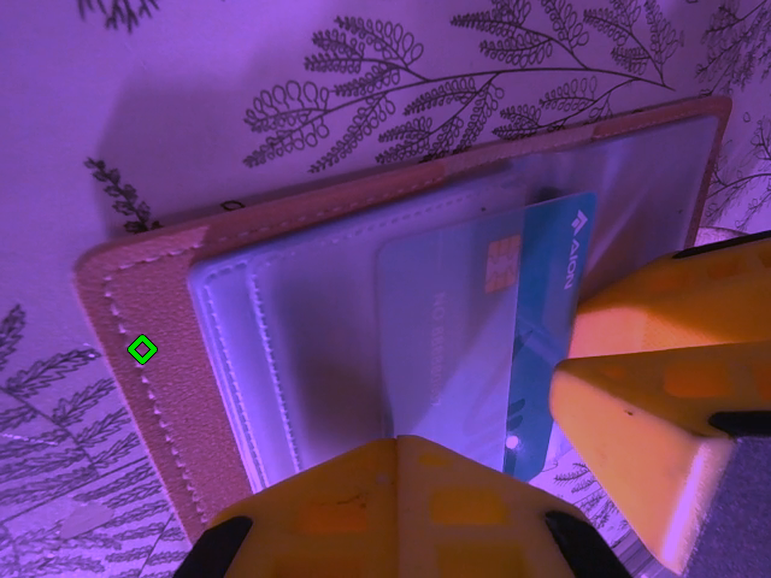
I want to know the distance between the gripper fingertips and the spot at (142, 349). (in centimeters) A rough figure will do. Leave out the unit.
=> 5
